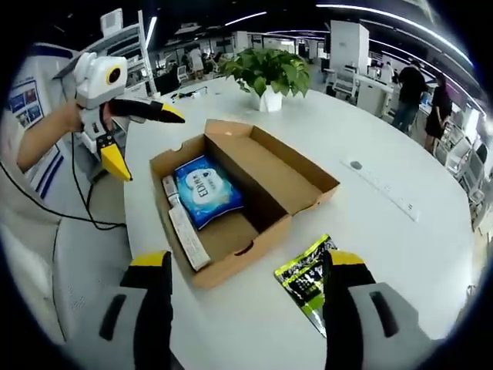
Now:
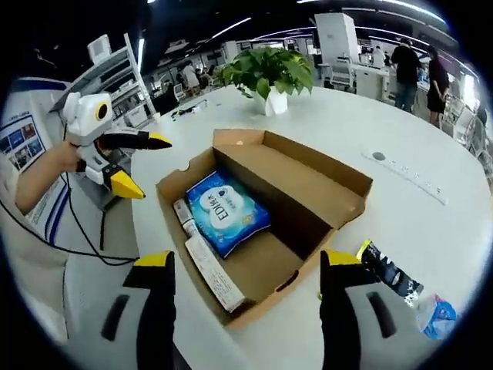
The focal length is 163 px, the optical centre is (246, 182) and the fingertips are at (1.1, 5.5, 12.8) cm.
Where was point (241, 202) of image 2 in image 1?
[221, 184]
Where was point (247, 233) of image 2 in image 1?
[221, 210]
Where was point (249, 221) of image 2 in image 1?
[224, 200]
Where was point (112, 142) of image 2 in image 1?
[122, 109]
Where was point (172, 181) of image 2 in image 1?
[165, 159]
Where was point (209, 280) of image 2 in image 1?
[184, 242]
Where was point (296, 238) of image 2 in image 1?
[260, 220]
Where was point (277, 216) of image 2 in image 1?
[250, 201]
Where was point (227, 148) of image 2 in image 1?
[216, 137]
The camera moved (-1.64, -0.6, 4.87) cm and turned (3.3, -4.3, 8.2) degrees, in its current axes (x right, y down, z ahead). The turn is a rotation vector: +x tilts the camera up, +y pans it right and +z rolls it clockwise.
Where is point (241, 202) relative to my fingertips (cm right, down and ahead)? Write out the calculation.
Same point in image 1: (221, 184)
Lens distortion: small
Corrected for the turn = (221, 184) rotated by (-3.3, 4.3, -8.2) degrees = (235, 196)
Disparity in x = 235 − 241 = -6 px, too small to triangulate
Estimated depth ≈ 28.6 cm
Right of the camera = (x − centre x) × depth / focal length = (241 − 246) × 28.6 / 163 = -0.9 cm
Down from the camera = (y − centre y) × depth / focal length = (202 − 182) × 28.6 / 163 = 3.5 cm
From the fingertips = (right, down, depth) − fingertips = (-0.9, 3.5, 28.6) − (1.1, 5.5, 12.8) = (-2.0, -2.0, 15.8) cm
Between the fingers? no
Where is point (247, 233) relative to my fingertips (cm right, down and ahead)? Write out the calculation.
Same point in image 1: (221, 210)
Lens distortion: too large to triangulate
Estimated depth ≈ 24.7 cm
Right of the camera ≈ 0.2 cm
Down from the camera ≈ 8.1 cm
From the fingertips = (right, down, depth) − fingertips = (0.2, 8.1, 24.7) − (1.1, 5.5, 12.8) = (-0.9, 2.6, 11.9) cm
Between the fingers? no
